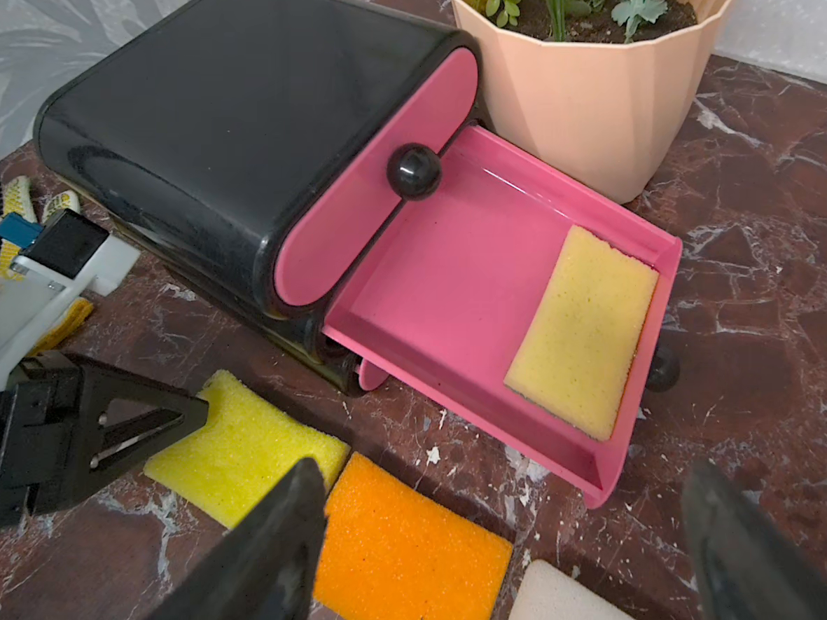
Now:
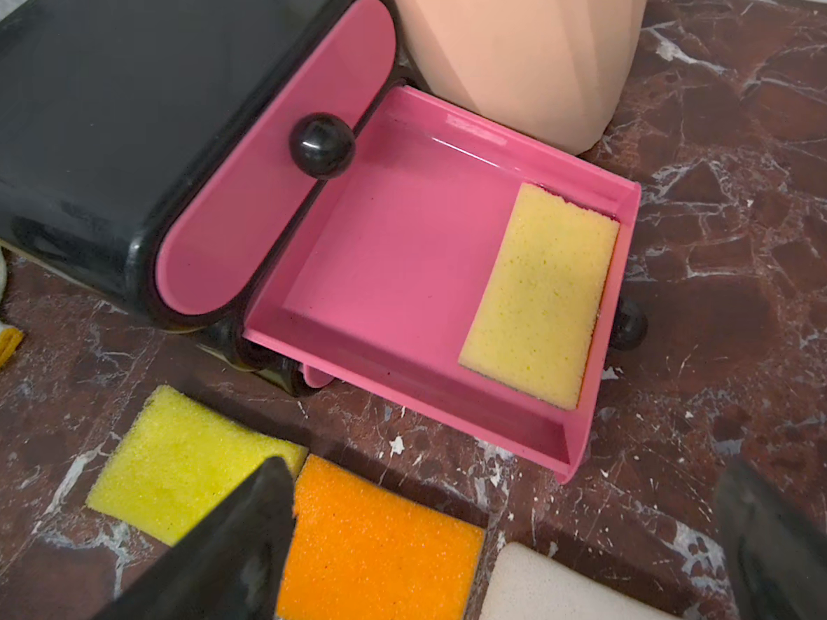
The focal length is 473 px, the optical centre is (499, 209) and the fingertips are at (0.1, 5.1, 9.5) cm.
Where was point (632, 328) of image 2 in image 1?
[665, 372]
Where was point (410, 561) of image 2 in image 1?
[443, 564]
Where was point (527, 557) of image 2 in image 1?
[553, 574]
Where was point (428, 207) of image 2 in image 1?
[485, 236]
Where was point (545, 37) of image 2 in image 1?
[612, 101]
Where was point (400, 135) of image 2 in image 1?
[465, 168]
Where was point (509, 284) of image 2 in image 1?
[556, 316]
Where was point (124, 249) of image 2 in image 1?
[256, 241]
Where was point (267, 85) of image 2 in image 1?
[378, 116]
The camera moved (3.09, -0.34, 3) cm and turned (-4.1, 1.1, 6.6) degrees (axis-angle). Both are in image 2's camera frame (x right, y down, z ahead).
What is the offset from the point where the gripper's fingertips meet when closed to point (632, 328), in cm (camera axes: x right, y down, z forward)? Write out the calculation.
Match in image 1: (665, 372)
Lens distortion: small
Without the rotation = (665, 372) rotated by (4.1, -1.1, -6.6) degrees = (667, 315)
Shift in x = 667 - 632 = 35 px
Pixels from centre = 667 - 499 = 168 px
Depth = (focal length * move right - pixels from centre * move ahead) / shift = (473 * 3.09 - 168 * 3) / 35 = (1461.57 - 504) / 35 = 957.57 / 35 = 27.4 cm
Right of the camera ~ 7.7 cm
Down from the camera ~ 6.4 cm
From the fingertips = (right, down, depth) - fingertips = (7.7, 6.4, 27.4) - (0.1, 5.1, 9.5) = (7.6, 1.3, 17.9) cm
Between the fingers? no
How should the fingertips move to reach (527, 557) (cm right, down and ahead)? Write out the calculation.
Match in image 1: (553, 574)
Lens distortion: small
Without the rotation = (553, 574) rotated by (4.1, -1.1, -6.6) degrees = (579, 514)
Shift in x = 579 - 527 = 52 px
Pixels from centre = 579 - 499 = 80 px
Depth = (focal length * move right - pixels from centre * move ahead) / shift = (473 * 3.09 - 80 * 3) / 52 = (1461.57 - 240) / 52 = 1221.57 / 52 = 23.5 cm
Right of the camera ~ 1.4 cm
Down from the camera ~ 16.1 cm
From the fingertips = (right, down, depth) - fingertips = (1.4, 16.1, 23.5) - (0.1, 5.1, 9.5) = (1.3, 11.0, 14.0) cm
Between the fingers? no
